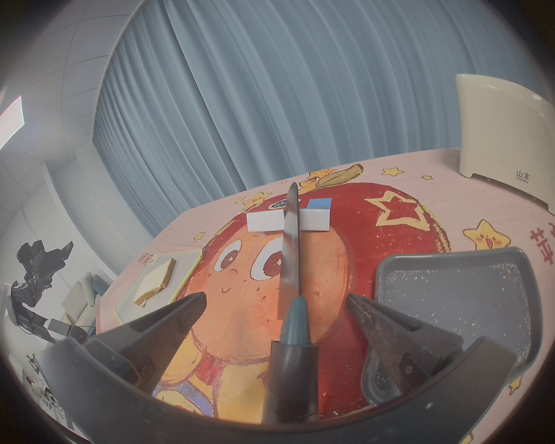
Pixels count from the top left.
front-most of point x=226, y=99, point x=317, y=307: point x=317, y=307
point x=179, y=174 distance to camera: 48.0 in
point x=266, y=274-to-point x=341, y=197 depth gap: 2.7 in
